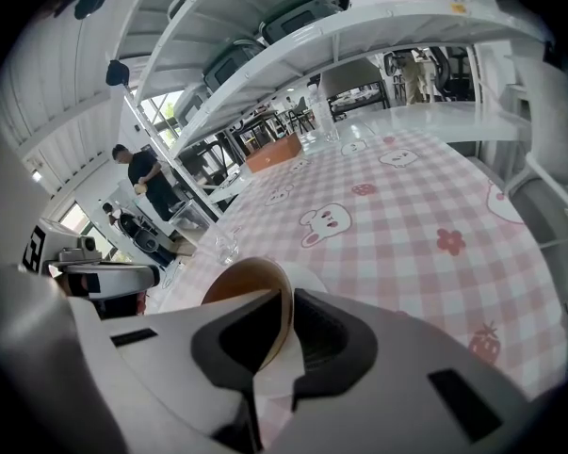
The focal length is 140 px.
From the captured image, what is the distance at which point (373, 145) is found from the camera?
12.40 inches

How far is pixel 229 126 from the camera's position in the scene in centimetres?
99.9

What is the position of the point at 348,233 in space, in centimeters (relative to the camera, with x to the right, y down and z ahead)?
(8.8, 0.9, 18.1)

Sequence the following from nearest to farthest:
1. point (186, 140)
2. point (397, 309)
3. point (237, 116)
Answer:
point (397, 309), point (186, 140), point (237, 116)

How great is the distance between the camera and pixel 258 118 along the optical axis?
1.45 metres

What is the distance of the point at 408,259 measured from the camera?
0.385ft

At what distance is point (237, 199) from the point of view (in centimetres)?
52.5

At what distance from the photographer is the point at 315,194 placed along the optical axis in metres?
0.29

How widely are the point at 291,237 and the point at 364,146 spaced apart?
1.127ft

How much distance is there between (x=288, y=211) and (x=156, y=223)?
3657mm

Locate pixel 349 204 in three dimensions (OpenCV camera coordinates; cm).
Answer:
(10.7, -3.6, 21.6)

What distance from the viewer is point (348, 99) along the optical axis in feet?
2.56

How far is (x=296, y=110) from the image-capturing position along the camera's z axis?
245.3 centimetres

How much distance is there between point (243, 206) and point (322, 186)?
261 millimetres

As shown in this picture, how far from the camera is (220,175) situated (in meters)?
1.26

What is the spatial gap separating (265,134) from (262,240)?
454.7 centimetres

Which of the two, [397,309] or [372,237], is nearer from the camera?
[397,309]

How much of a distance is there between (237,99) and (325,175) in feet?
2.23

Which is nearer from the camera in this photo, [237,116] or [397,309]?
[397,309]

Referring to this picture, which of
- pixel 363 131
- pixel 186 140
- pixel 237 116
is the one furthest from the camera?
pixel 237 116

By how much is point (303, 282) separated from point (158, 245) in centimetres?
336.0

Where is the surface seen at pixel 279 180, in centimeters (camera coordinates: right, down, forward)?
(-1.6, -15.4, 45.3)

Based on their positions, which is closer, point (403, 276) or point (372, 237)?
point (403, 276)
